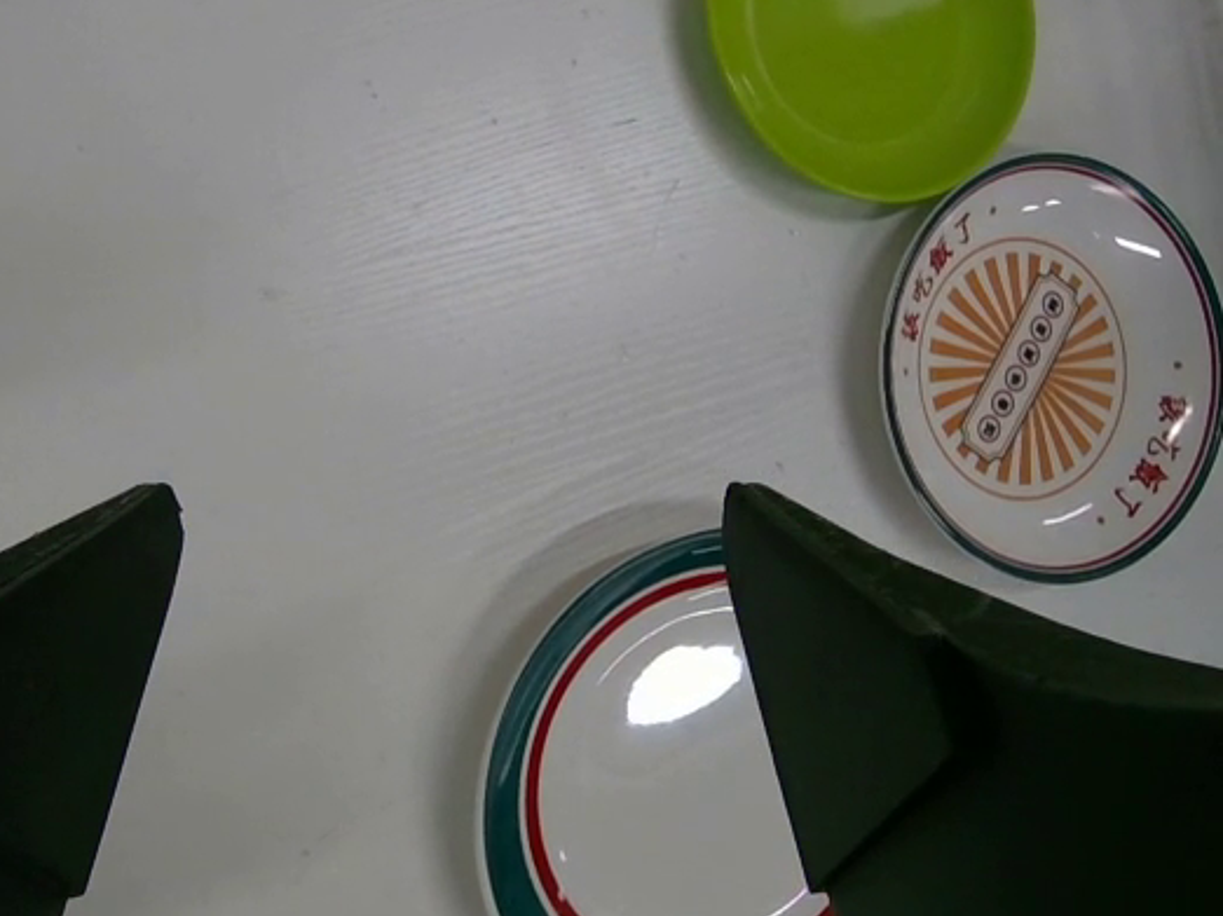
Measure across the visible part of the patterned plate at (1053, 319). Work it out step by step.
Actual size ≈ 18.0 cm
Edge pixels: (1047, 580), (1056, 156)
Size in pixels = √((1056 − 1047)² + (580 − 156)²) = 424 px
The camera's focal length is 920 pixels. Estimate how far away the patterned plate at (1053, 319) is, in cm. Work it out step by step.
Depth = focal length × actual size / size in pixels = 920 × 18.0 / 424 = 39.1 cm
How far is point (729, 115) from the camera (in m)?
0.361
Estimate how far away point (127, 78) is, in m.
0.306
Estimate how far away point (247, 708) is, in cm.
31.5
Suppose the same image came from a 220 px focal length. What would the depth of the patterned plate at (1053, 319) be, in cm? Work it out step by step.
Depth = focal length × actual size / size in pixels = 220 × 18.0 / 424 = 9.3 cm
